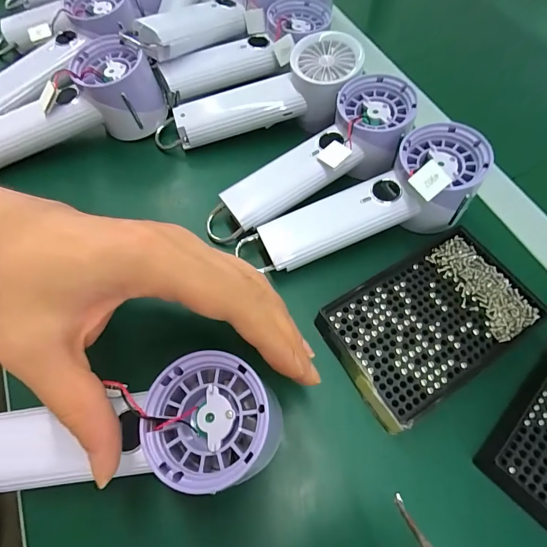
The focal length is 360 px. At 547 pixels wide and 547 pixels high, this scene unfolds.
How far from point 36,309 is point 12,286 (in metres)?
0.016

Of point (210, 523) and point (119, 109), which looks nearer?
point (210, 523)

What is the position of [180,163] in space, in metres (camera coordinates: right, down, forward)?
(-0.087, -0.103, 0.333)

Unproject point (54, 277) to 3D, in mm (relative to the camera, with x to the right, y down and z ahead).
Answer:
(-91, 2, 148)

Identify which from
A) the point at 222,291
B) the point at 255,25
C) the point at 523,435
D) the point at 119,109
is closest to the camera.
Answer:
the point at 222,291

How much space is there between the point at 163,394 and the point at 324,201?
0.175 meters

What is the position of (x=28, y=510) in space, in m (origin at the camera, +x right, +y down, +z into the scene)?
(-0.141, 0.136, 0.204)

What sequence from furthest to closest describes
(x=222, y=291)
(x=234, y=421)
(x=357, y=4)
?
(x=357, y=4) → (x=234, y=421) → (x=222, y=291)

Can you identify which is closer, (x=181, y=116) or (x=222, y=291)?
(x=222, y=291)

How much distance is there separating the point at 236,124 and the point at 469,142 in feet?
0.637

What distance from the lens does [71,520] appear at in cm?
21.2

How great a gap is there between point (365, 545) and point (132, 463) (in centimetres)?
15.2

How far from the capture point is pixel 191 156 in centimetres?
33.5

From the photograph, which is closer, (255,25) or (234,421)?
(234,421)

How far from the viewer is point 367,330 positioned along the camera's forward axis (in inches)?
9.53

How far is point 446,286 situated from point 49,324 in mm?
246

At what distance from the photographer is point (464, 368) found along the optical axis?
231 mm

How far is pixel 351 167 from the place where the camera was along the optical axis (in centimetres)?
29.7

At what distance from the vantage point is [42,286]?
0.488 ft

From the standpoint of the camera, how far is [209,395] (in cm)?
18.3

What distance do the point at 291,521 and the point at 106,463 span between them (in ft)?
0.464

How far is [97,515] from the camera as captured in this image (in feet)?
0.714

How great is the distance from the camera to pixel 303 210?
0.891 feet
